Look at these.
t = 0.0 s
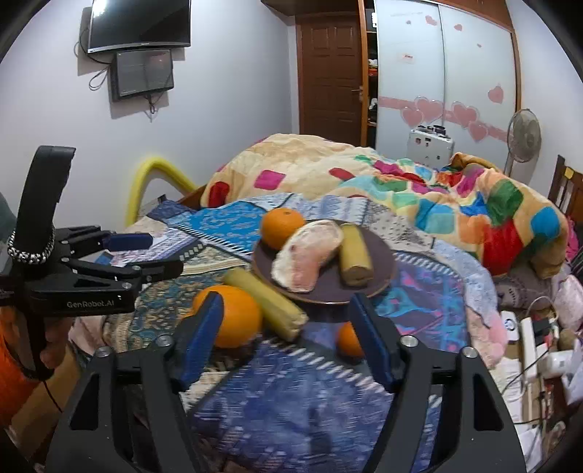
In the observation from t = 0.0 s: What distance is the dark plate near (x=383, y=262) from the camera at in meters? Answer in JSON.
{"answer_m": 0.284}
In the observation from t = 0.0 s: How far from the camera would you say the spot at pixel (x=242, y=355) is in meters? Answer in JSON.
{"answer_m": 0.197}
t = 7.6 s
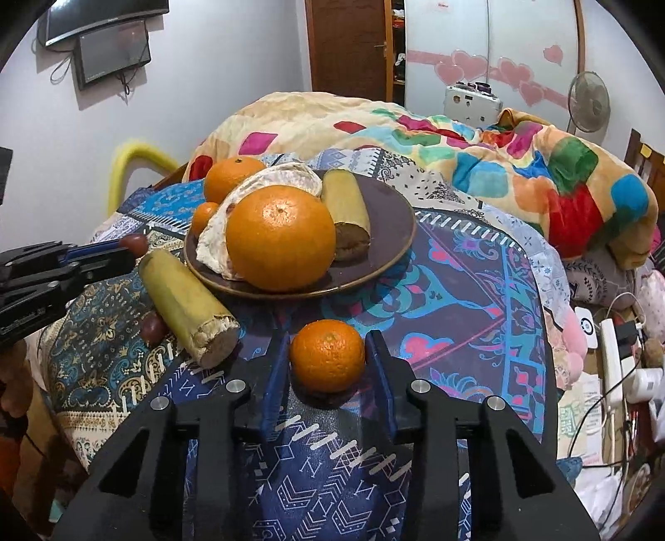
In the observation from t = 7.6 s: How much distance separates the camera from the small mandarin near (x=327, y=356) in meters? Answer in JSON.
{"answer_m": 0.106}
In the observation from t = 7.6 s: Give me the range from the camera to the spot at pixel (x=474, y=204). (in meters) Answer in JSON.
{"answer_m": 0.371}
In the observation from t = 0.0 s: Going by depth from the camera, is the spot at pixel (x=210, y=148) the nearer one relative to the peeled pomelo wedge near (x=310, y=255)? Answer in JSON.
{"answer": false}
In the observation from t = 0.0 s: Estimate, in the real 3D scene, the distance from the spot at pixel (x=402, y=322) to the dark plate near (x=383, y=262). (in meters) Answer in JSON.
{"answer_m": 0.091}
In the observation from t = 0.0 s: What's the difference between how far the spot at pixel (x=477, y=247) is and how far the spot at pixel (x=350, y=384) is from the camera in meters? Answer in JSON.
{"answer_m": 0.243}
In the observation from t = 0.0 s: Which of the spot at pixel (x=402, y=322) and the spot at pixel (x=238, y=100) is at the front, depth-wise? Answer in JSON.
{"answer": "spot at pixel (x=402, y=322)"}
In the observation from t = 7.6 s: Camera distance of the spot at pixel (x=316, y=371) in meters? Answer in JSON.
{"answer_m": 0.105}
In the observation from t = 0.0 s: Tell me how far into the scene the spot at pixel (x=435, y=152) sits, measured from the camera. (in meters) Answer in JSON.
{"answer_m": 1.294}
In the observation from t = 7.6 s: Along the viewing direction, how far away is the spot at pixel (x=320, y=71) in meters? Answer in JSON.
{"answer_m": 2.054}
